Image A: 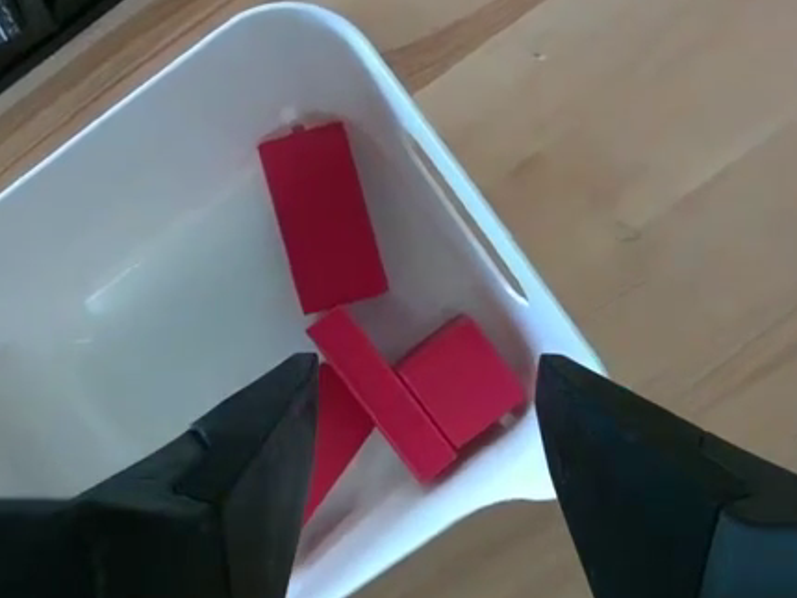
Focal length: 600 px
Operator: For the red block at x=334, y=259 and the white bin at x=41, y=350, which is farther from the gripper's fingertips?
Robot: white bin
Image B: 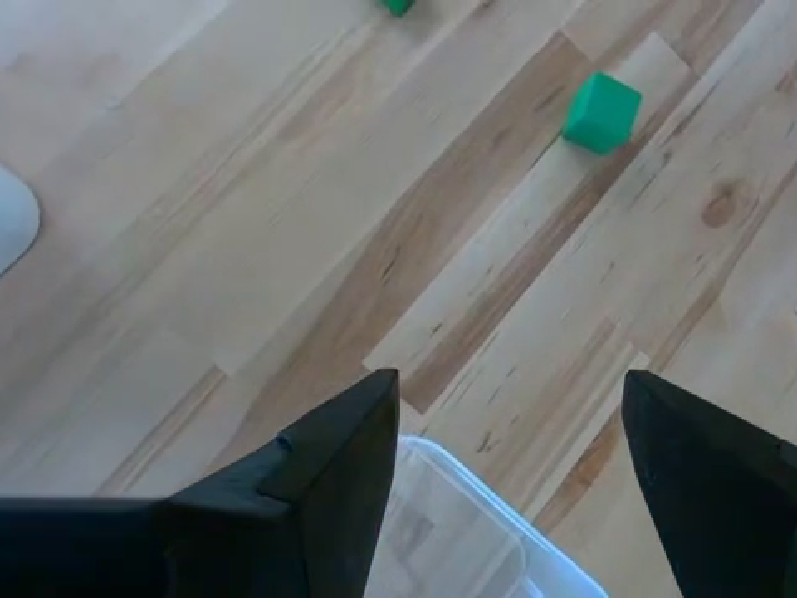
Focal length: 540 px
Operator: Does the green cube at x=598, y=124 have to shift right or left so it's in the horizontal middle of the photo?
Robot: left
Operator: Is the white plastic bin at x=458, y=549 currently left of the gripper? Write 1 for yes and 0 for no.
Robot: 1
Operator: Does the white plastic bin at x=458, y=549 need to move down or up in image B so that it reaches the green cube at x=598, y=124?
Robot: up
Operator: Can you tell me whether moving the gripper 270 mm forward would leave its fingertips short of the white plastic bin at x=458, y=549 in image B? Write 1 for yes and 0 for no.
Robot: 0
